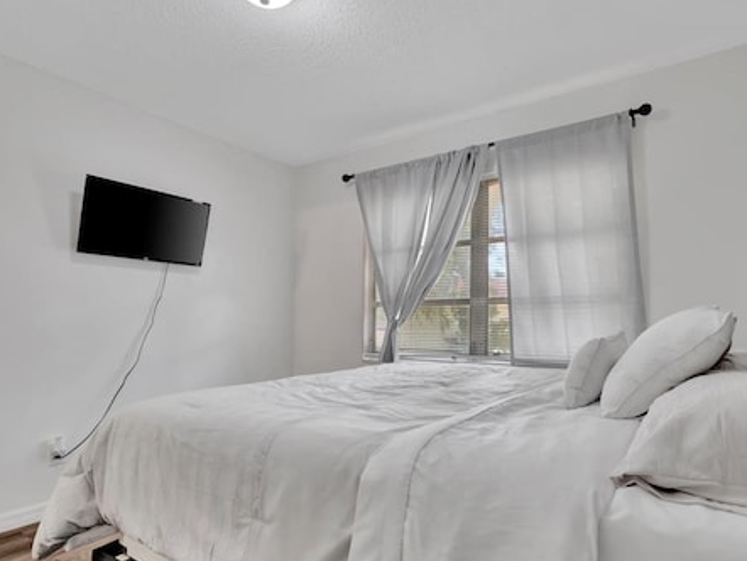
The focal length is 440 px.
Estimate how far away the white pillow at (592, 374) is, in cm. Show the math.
Edge pixels: (609, 335), (569, 408)
Physical span ≈ 27.3 cm
Span in pixels = √((609 - 569)² + (408 - 335)²) = 83 px
Depth = focal length × physical span / span in pixels = 440 × 27.3 / 83 = 144.7 cm
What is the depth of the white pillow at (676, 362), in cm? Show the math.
Edge pixels: (599, 406), (734, 315)
Physical span ≈ 42.5 cm
Span in pixels = √((734 - 599)² + (406 - 315)²) = 163 px
Depth = focal length × physical span / span in pixels = 440 × 42.5 / 163 = 114.7 cm
